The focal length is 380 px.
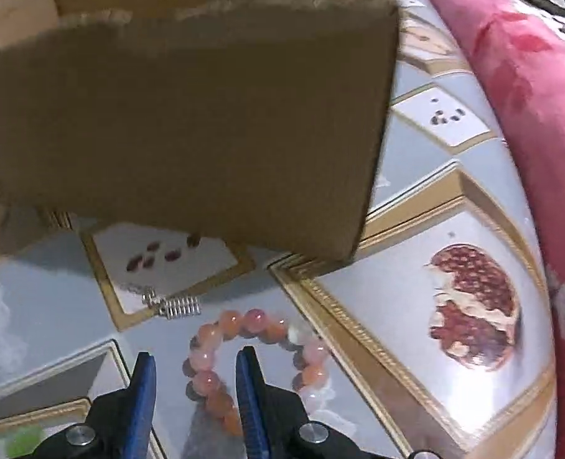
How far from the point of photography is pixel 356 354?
145 mm

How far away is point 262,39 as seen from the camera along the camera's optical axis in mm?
99

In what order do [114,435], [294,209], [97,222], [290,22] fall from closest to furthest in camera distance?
[114,435] < [290,22] < [294,209] < [97,222]

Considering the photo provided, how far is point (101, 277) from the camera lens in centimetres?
16.7

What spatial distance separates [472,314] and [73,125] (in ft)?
0.620

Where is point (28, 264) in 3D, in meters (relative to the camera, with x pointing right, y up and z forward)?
(-0.134, -0.017, 0.170)

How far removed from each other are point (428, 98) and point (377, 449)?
239mm

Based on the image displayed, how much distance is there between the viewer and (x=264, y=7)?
0.298 ft

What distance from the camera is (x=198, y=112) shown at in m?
0.124

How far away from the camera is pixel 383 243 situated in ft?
0.593

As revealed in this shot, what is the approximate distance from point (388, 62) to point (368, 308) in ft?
0.329

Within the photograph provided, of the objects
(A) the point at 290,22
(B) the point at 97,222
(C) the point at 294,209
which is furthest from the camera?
(B) the point at 97,222

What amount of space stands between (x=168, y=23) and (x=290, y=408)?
0.112 m

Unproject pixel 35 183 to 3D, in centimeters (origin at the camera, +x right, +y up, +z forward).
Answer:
(-13.2, 2.9, 17.6)

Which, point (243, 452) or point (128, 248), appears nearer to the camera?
point (243, 452)

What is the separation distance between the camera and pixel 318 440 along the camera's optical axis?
0.243ft

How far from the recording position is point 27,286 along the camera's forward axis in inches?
6.36

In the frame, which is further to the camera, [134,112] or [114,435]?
[134,112]

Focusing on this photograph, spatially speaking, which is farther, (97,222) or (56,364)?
(97,222)

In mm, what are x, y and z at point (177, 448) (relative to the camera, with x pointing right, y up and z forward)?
(-35, -80, 119)

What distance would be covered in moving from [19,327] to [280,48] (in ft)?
0.541

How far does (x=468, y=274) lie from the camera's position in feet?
0.549

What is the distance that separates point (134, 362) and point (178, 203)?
0.072 metres
